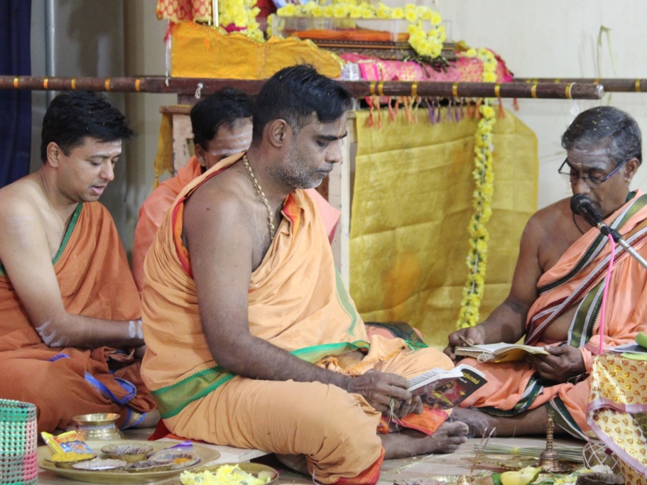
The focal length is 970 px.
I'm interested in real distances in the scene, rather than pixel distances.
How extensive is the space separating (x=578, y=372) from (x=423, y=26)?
2.76 metres

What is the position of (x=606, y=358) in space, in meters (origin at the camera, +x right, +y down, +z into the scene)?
(0.91, 0.37, 3.11)

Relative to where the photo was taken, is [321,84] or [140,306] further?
[140,306]

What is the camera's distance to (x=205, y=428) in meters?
3.71

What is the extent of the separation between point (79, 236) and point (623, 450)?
2681mm

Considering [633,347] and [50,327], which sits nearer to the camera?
[633,347]

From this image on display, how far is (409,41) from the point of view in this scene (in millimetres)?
6018

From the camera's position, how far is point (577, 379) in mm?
4336

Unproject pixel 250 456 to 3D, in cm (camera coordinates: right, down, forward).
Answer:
(-27, 79, 360)

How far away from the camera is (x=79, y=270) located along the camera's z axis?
456cm

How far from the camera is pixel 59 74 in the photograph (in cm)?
671

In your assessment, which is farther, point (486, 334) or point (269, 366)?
point (486, 334)

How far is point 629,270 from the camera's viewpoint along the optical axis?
4441mm

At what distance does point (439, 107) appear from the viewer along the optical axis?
5.94 metres

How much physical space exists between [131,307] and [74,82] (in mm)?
1417

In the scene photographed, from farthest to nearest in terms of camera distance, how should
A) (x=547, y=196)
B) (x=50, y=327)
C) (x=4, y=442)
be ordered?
(x=547, y=196), (x=50, y=327), (x=4, y=442)

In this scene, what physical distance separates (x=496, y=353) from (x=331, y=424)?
1.11m

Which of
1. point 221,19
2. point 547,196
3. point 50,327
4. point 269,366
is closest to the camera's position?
point 269,366

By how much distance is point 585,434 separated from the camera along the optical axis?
4.15 meters

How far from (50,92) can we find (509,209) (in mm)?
3188

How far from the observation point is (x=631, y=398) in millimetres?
3075

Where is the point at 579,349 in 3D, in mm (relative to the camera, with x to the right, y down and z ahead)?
(1135, 476, 4321)

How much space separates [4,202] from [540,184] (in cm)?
393
